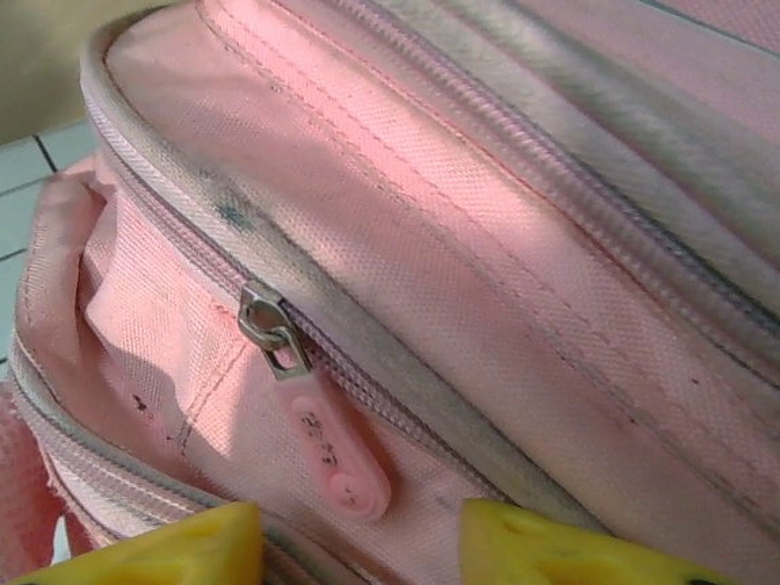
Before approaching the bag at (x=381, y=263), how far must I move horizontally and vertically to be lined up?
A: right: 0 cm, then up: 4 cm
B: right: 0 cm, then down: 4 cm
A
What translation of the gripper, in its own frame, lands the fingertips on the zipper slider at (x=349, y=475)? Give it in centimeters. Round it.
Left: 0 cm, then up: 1 cm, then forward: 0 cm.
